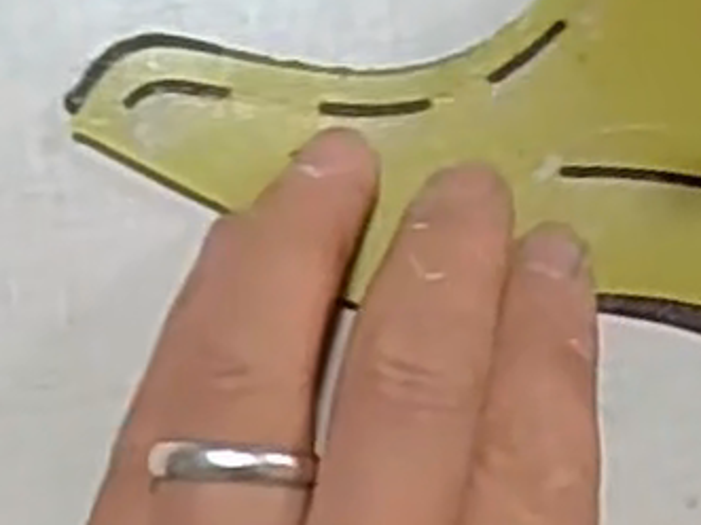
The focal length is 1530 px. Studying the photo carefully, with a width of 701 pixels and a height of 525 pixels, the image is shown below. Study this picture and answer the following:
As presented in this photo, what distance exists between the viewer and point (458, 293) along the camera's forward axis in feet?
0.671

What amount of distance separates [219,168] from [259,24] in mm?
24

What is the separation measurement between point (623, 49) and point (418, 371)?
74mm

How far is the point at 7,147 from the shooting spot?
239 mm

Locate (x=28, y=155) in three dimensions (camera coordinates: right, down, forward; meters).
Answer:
(-0.049, -0.017, 0.239)

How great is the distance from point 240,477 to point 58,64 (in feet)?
0.255

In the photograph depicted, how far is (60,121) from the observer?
239mm

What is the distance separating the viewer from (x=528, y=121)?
0.239m

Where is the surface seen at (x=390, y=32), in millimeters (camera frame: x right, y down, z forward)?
(7, -37, 242)

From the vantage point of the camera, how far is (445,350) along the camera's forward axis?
0.197m

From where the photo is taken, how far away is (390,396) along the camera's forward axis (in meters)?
0.193

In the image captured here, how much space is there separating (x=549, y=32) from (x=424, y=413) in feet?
0.249

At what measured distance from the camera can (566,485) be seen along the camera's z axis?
0.203 m

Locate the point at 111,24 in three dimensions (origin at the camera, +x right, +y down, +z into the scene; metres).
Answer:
(-0.037, -0.037, 0.240)

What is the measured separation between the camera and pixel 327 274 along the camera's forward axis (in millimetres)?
211

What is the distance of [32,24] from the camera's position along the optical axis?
239 millimetres
